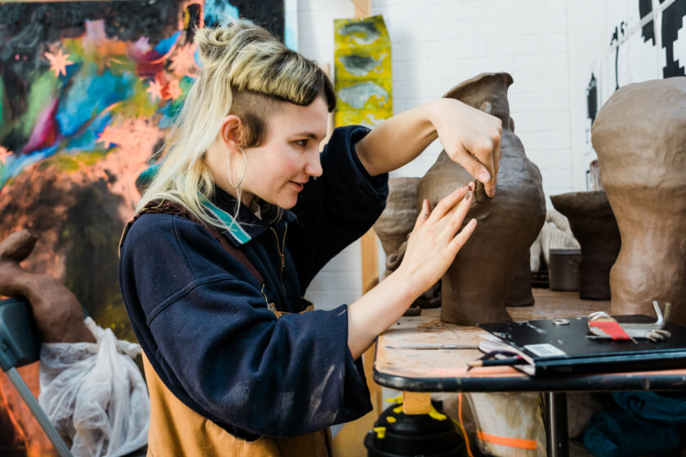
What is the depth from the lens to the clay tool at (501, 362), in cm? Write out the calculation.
Edges: (468, 365), (525, 360)
Real span across the line of sight ≈ 7.9 cm
Apparent span = √((525 − 468)² + (365 − 360)²) = 57 px
Focal length ≈ 520 px
Depth = focal length × real span ÷ apparent span = 520 × 7.9 ÷ 57 = 72.1 cm
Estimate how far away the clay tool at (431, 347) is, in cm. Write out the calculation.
Edges: (385, 346), (478, 346)
Real span across the line of sight ≈ 15.6 cm
Apparent span = 478 − 385 = 93 px
Depth = focal length × real span ÷ apparent span = 520 × 15.6 ÷ 93 = 87.2 cm
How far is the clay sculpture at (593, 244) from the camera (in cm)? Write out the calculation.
Edges: (576, 192), (609, 300)
Real span across the line of sight ≈ 31.8 cm
Apparent span = √((609 − 576)² + (300 − 192)²) = 113 px
Depth = focal length × real span ÷ apparent span = 520 × 31.8 ÷ 113 = 146.3 cm
